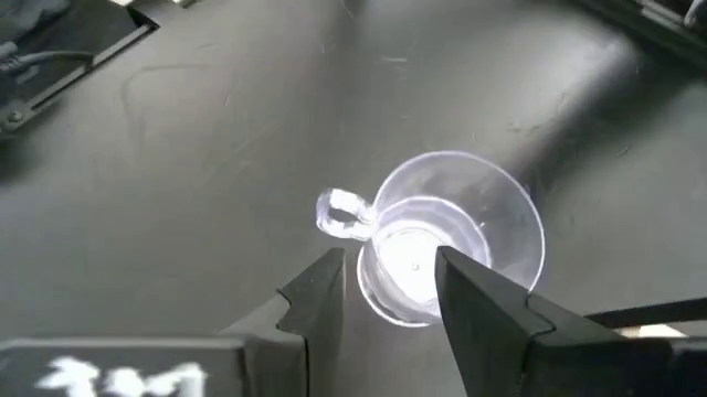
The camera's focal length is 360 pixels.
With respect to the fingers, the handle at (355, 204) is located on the left.
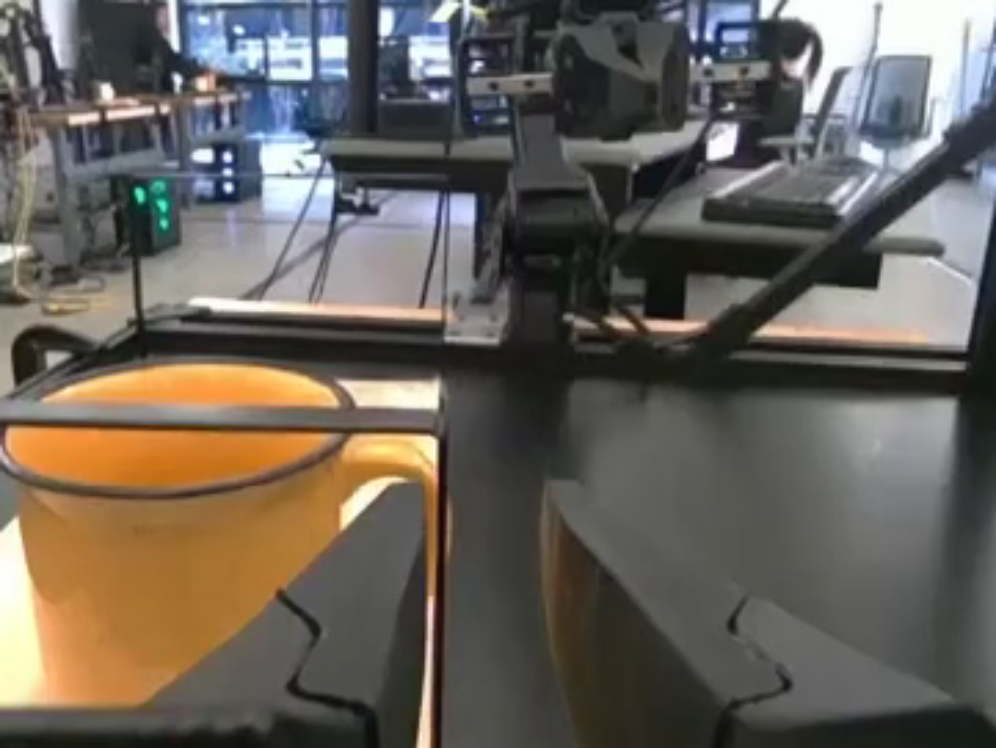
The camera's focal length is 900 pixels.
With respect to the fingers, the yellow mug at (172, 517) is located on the left.
